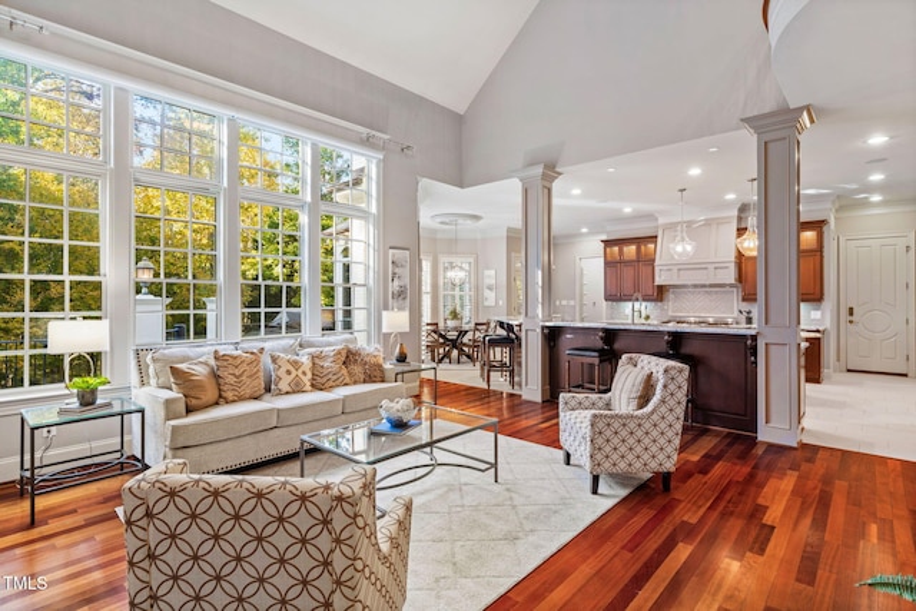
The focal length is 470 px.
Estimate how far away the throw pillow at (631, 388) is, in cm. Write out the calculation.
Edges: (631, 365), (631, 412)
Actual size ≈ 32.6 cm
Size in the image = 412 - 365 = 47 px
Distance = focal length · actual size / size in the image = 470 · 32.6 / 47 = 326.0 cm
